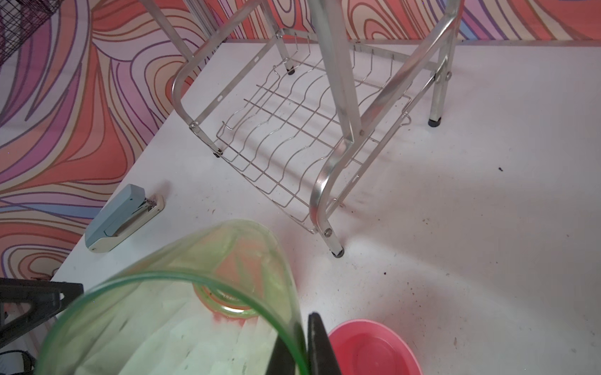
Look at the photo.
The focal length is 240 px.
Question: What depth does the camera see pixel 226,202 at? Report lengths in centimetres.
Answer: It's 42.5 cm away.

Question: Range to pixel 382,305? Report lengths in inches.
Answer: I'd estimate 10.9 in.

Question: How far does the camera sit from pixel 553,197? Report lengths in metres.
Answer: Somewhere near 0.269 m.

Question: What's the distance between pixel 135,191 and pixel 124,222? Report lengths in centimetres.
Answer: Around 6.9 cm, point to point.

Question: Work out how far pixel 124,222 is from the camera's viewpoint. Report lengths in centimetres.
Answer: About 45.3 cm from the camera.

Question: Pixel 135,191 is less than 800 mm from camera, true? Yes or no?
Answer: Yes

